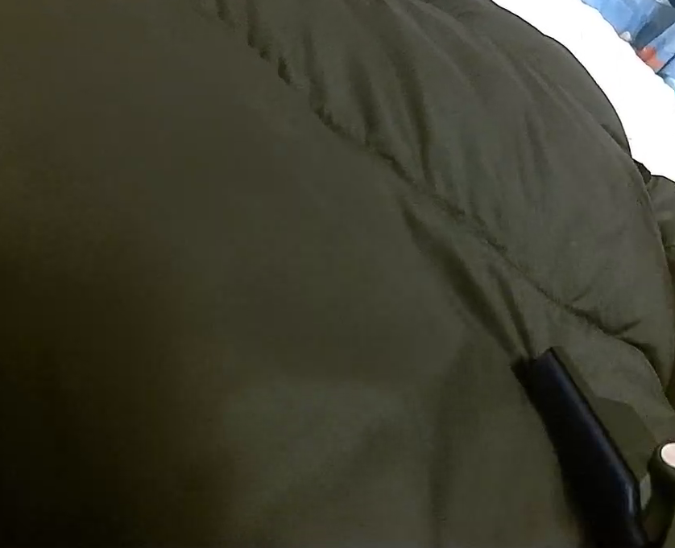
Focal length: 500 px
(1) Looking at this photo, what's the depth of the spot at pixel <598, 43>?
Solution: The camera is 72.6 centimetres from the spot at pixel <598, 43>.
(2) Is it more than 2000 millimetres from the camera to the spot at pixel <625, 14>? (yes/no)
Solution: no
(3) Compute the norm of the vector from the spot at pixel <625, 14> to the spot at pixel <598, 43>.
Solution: About 33.2 centimetres apart.
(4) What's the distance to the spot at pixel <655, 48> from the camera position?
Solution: That's 87.4 centimetres.
